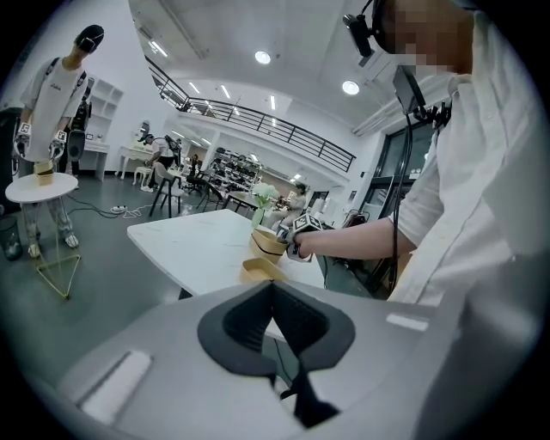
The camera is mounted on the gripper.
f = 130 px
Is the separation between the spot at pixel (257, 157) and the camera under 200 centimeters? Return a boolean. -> False
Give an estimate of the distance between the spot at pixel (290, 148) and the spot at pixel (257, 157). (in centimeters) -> 139.3 centimeters.
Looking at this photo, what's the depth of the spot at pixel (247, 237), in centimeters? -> 63.0 centimeters.
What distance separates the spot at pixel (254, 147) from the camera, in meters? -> 4.448 meters.
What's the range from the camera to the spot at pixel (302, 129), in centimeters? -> 395.8 centimeters.
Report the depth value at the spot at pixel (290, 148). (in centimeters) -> 414.3 centimeters.
